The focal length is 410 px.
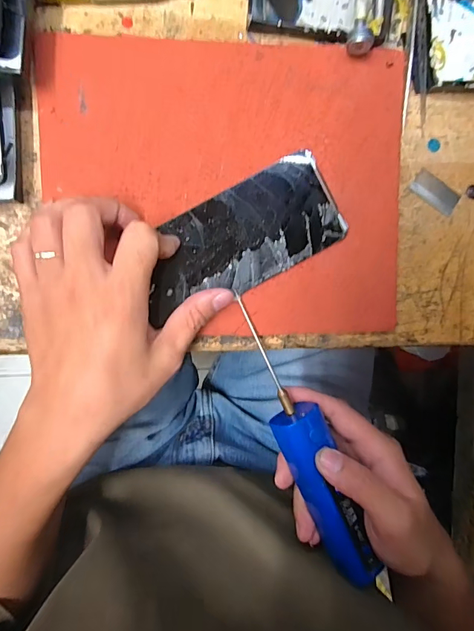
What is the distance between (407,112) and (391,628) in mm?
360

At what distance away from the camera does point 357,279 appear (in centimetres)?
31.0

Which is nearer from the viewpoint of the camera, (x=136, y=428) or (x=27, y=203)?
(x=27, y=203)

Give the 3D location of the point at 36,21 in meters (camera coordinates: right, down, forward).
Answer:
(-0.132, -0.194, 0.272)

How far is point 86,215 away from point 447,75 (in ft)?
0.901

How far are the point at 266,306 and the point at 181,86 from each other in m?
0.163

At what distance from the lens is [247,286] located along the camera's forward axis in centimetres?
30.1

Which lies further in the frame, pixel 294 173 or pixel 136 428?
pixel 136 428

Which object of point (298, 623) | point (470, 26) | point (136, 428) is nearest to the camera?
point (298, 623)

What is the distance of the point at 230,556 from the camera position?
318 mm

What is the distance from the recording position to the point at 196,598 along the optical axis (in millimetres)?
288

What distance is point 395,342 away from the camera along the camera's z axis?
0.324 metres

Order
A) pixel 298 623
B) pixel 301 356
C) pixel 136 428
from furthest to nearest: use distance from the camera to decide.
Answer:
pixel 301 356, pixel 136 428, pixel 298 623

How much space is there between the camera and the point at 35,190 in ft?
0.941

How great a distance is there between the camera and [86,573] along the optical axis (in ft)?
0.932

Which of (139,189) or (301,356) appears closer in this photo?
(139,189)

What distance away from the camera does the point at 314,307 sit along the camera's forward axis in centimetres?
31.1

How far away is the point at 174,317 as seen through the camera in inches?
10.86

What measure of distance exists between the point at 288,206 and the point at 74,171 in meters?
0.151

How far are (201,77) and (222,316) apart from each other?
166 mm

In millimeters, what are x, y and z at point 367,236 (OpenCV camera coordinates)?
(95, -58, 307)

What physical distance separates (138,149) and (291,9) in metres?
0.142

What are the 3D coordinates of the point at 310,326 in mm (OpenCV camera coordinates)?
(55, 8, 313)
